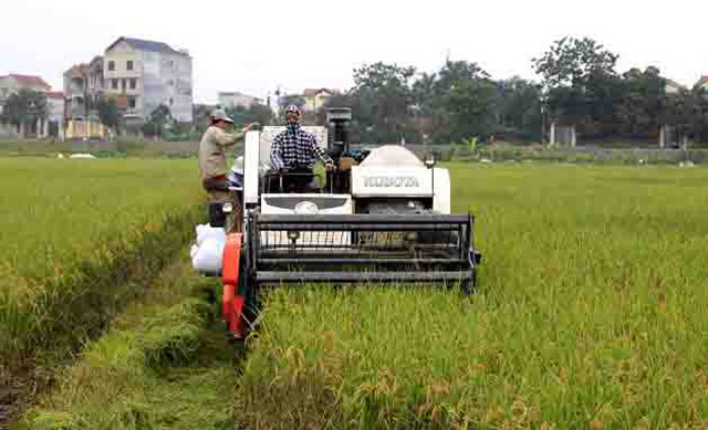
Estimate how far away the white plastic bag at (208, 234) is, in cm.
827.3
